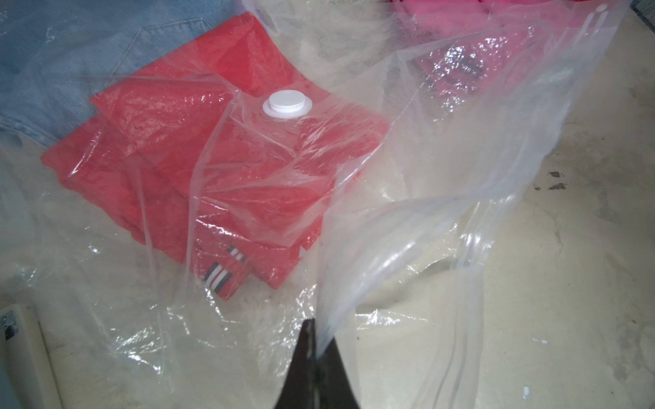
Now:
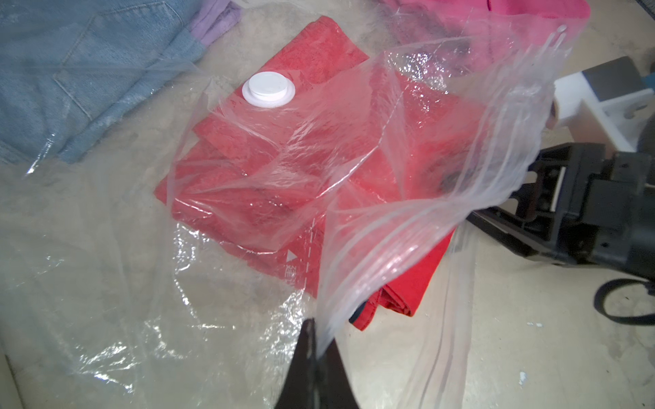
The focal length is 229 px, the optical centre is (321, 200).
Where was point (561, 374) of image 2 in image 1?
[564, 391]
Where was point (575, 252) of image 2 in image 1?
moved
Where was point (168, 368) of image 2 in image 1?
[192, 355]
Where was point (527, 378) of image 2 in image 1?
[531, 393]
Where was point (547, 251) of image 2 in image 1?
moved
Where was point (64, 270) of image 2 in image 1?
[104, 259]
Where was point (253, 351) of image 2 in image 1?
[266, 343]
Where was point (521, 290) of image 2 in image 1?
[528, 307]
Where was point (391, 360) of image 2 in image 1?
[397, 364]
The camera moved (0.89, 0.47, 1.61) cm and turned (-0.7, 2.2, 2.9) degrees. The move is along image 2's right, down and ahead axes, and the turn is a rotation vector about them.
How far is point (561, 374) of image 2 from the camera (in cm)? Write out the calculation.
Same point in image 1: (564, 391)
Lens distortion: small, but non-square pixels can throw off triangulation
Estimated depth ≈ 21.8 cm
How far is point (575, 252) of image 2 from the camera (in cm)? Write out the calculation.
Same point in image 1: it moved, so can't triangulate
Estimated depth ≈ 15.3 cm
